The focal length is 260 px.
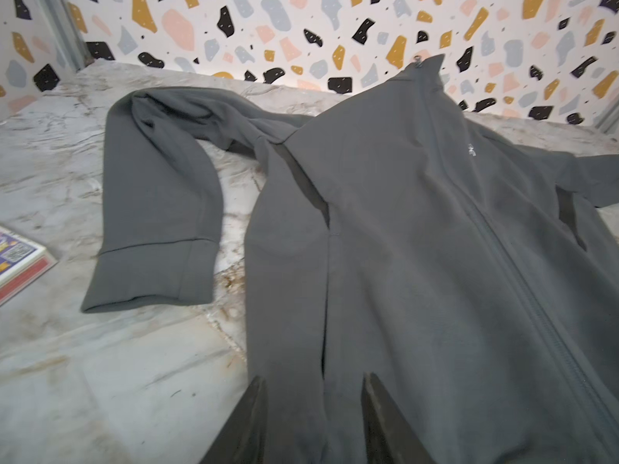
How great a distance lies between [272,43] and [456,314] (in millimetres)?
568

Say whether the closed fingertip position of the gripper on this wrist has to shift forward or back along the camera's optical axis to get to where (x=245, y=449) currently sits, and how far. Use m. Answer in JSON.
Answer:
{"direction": "back", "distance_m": 0.029}

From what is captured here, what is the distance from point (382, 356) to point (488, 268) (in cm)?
12.0

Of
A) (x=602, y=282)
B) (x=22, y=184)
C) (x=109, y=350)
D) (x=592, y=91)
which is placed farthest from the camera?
(x=592, y=91)

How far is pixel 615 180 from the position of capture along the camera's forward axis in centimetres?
39.9

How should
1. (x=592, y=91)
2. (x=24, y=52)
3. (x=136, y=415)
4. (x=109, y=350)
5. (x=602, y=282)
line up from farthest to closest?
(x=592, y=91) → (x=24, y=52) → (x=602, y=282) → (x=109, y=350) → (x=136, y=415)

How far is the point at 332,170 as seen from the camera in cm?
30.7

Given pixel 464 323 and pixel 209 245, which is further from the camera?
pixel 209 245

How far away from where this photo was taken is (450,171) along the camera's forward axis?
0.320 meters

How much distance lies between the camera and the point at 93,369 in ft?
0.577

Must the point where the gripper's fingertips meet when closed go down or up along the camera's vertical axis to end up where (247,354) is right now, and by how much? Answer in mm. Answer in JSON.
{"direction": "down", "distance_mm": 32}

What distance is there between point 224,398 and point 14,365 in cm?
14.1

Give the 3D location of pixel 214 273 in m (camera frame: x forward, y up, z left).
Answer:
(0.237, -0.036, 0.086)

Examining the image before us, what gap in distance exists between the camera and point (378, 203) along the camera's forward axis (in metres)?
0.285

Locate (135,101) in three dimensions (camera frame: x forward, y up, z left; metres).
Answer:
(0.340, 0.153, 0.219)

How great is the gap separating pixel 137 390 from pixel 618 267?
473 millimetres

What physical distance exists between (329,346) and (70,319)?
19.7 cm

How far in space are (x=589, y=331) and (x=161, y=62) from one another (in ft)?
2.490

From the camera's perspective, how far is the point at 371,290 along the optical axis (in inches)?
8.46

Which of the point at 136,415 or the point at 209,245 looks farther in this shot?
the point at 209,245

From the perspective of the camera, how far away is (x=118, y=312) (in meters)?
0.204

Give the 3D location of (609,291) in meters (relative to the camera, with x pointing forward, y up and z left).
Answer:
(0.227, -0.050, -0.272)

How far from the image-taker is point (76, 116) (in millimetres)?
380

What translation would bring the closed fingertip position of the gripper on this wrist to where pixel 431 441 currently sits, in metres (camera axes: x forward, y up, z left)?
(0.064, -0.067, -0.076)

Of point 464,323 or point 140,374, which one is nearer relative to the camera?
point 140,374

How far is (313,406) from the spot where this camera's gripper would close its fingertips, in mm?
89

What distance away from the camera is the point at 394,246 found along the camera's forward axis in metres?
0.243
